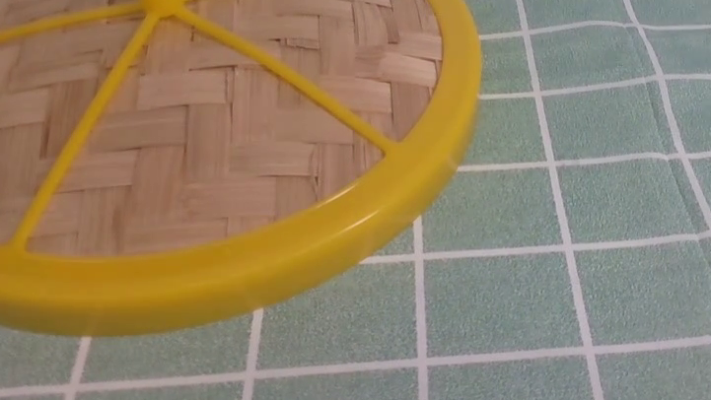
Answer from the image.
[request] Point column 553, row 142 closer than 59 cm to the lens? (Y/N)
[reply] Y
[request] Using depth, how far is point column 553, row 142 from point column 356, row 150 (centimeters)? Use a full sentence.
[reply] Going straight from point column 553, row 142 to point column 356, row 150 covers 6.6 cm.
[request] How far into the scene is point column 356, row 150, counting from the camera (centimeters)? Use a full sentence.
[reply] In this image, the depth of point column 356, row 150 is roughly 25.3 cm.
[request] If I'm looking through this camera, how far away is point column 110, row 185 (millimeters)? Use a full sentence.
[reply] Along the camera's viewing axis, point column 110, row 185 is 250 mm out.
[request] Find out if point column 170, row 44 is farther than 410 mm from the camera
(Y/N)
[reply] N
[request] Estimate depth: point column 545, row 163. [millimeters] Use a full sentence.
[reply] Relative to the camera, point column 545, row 163 sits at a depth of 269 mm.
